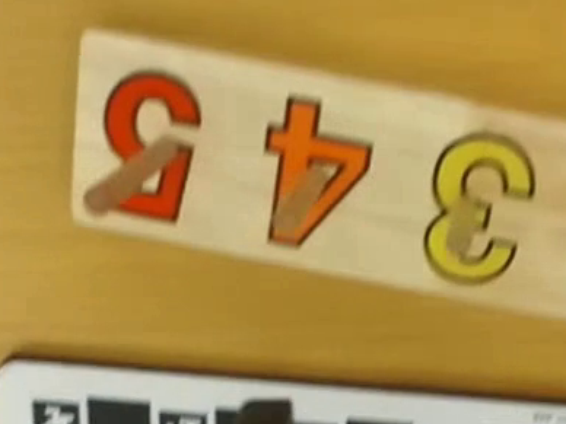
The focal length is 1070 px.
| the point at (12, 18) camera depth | 12.0 in. |
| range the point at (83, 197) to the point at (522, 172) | 4.7 in. |
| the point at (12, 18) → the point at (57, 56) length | 0.6 in. |
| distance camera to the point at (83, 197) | 11.9 in. |
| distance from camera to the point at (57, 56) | 12.1 in. |
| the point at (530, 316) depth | 11.9 in. |
